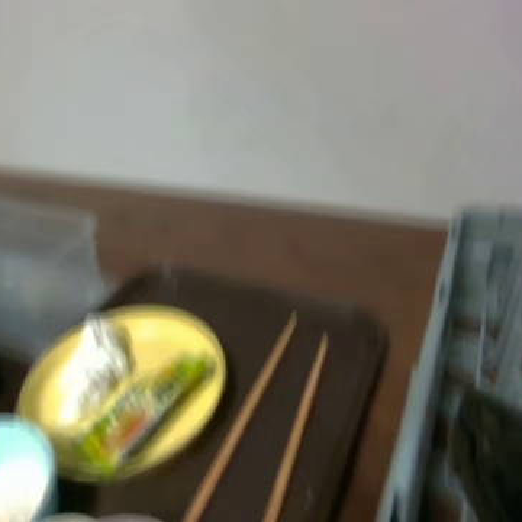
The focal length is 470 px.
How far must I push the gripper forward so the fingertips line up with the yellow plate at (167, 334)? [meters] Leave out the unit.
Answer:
0.338
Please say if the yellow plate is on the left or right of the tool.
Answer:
left
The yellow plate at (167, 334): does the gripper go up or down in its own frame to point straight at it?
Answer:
down
